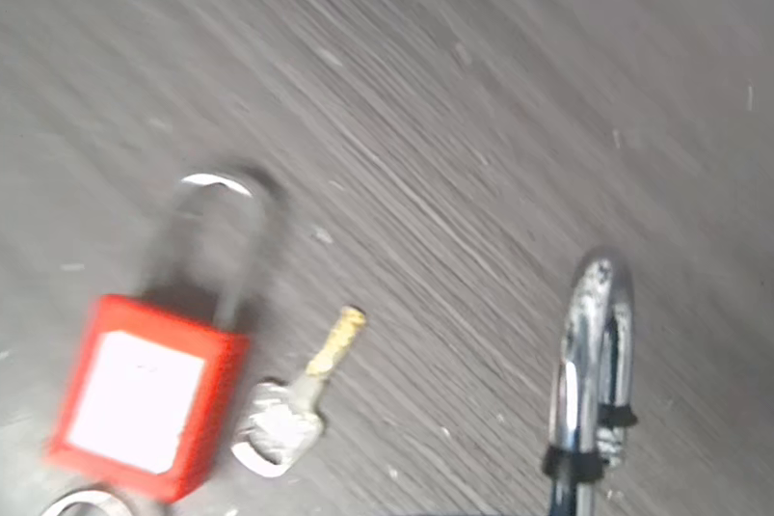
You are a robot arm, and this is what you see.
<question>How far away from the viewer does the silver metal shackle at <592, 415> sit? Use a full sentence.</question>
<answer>The camera sees the silver metal shackle at <592, 415> at a depth of 3.2 inches.</answer>
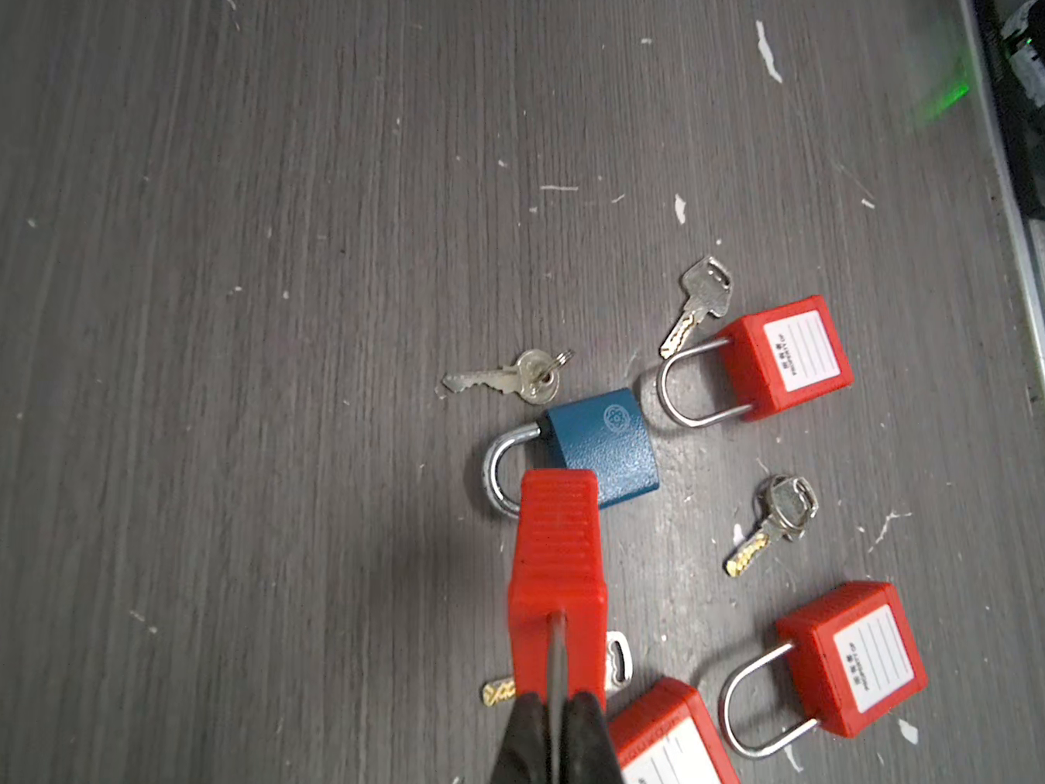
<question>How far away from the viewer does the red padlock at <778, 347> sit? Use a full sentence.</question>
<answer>The camera sees the red padlock at <778, 347> at a depth of 8.2 inches.</answer>
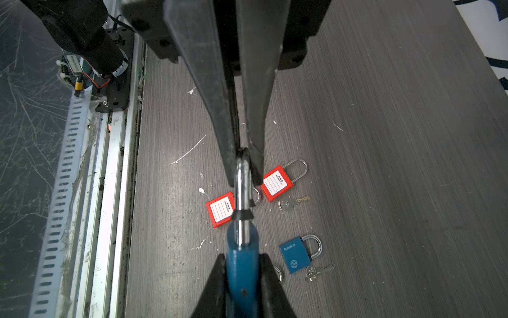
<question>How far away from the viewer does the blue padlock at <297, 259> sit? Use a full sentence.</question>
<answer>The camera sees the blue padlock at <297, 259> at a depth of 10.2 inches.</answer>
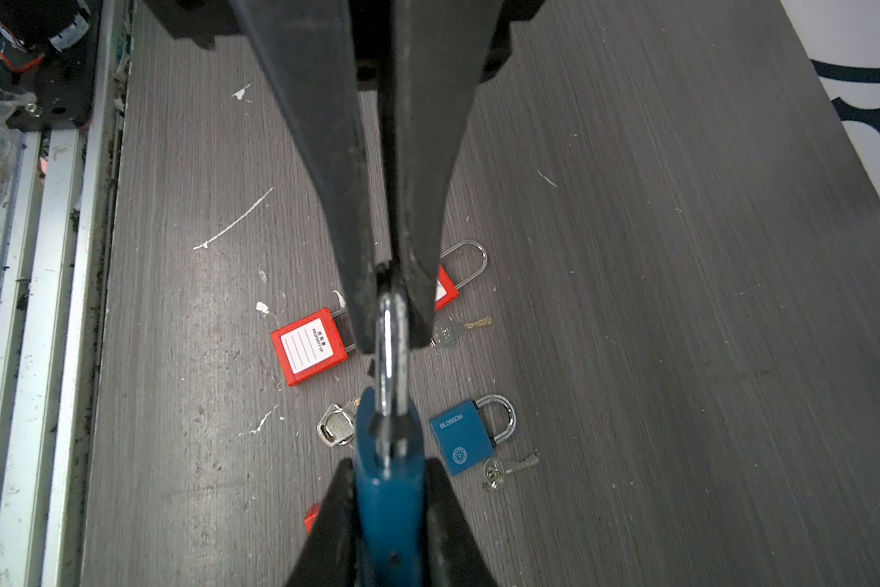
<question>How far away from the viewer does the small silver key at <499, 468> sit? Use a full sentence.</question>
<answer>The camera sees the small silver key at <499, 468> at a depth of 10.2 inches.</answer>
